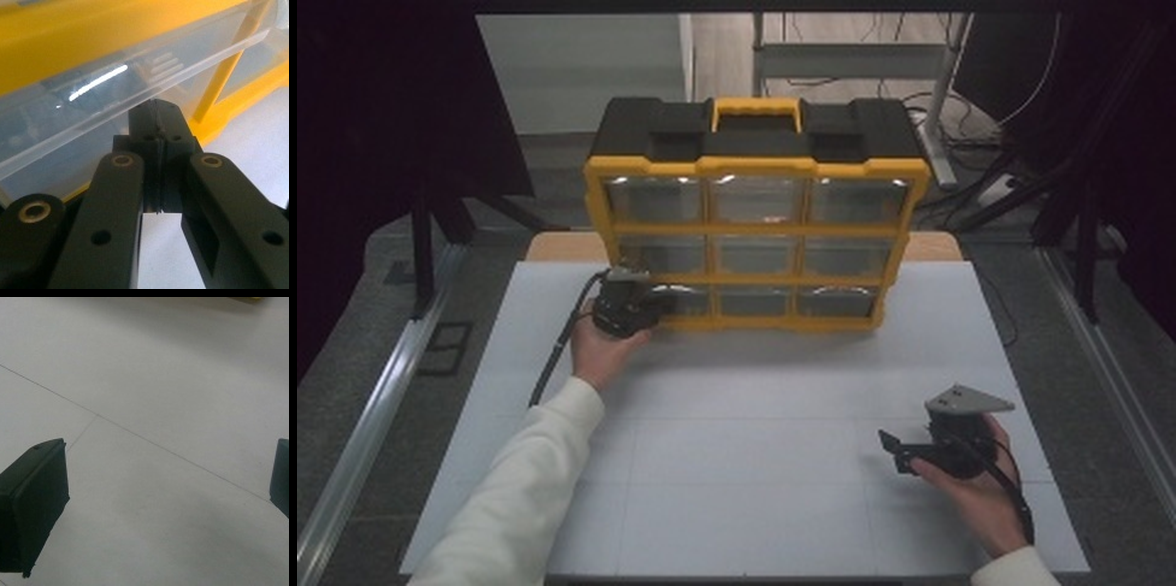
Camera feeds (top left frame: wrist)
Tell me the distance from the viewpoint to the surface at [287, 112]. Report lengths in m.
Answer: 0.220 meters
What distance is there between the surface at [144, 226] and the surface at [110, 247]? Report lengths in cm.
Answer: 10.0 centimeters
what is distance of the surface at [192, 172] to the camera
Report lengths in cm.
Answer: 8.0 centimeters
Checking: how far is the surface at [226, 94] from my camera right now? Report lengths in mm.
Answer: 184 millimeters
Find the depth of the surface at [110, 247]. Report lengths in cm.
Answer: 5.3 centimeters
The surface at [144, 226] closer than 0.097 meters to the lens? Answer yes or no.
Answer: no
